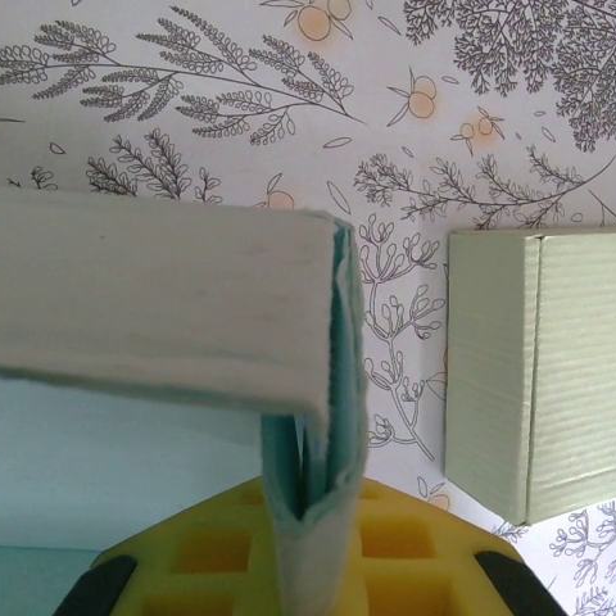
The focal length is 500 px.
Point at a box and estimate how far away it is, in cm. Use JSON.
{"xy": [578, 326], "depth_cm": 16.8}
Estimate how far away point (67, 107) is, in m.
0.141
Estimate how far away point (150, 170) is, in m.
0.151
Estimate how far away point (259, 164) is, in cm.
16.4
